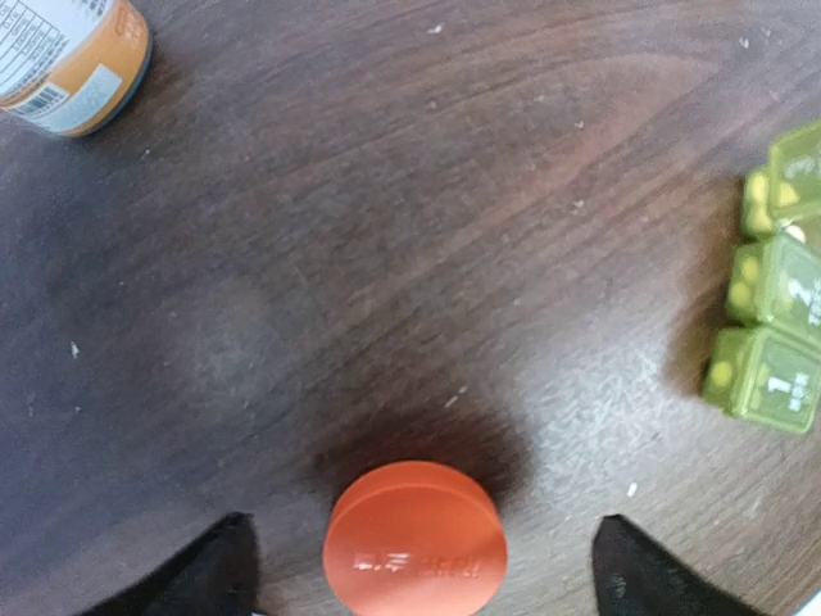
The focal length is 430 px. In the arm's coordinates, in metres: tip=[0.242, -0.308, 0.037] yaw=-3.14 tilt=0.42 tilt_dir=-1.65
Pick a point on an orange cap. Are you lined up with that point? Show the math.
Orange cap: at (414, 544)
Spot straight below the gripper: (425, 528)
Error right in the picture ~ -0.002 m
Error up in the picture ~ -0.005 m
Picture right, in the arm's axes = (cos(yaw), sin(yaw)) = (cos(-3.14), sin(-3.14)) = (-1.000, -0.002)
Picture up, in the arm's axes = (-sin(yaw), cos(yaw)) = (0.002, -1.000)
Move = error right * picture right + error up * picture up = -0.002 * (-1.000, -0.002) + (-0.005) * (0.002, -1.000) = (0.002, 0.005) m
Goal = tip + move = (0.242, -0.308) + (0.002, 0.005) = (0.244, -0.303) m
Length of the move = sqrt(0.002**2 + 0.005**2) = 0.005 m
Lined up (within 0.02 m)? 0.005 < 0.02, so yes
